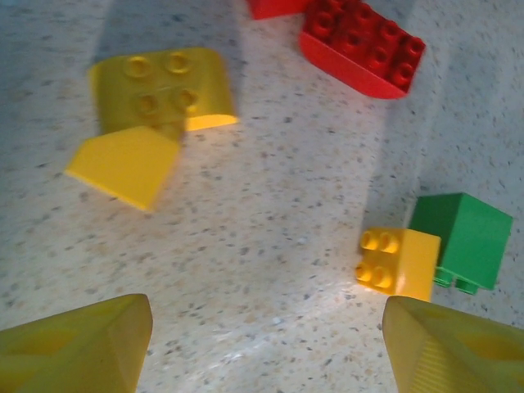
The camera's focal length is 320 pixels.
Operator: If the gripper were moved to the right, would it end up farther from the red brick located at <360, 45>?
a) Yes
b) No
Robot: b)
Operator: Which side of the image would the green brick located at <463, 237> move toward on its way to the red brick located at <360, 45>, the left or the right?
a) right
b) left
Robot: b)
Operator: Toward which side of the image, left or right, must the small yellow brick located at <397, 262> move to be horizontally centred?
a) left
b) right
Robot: a)
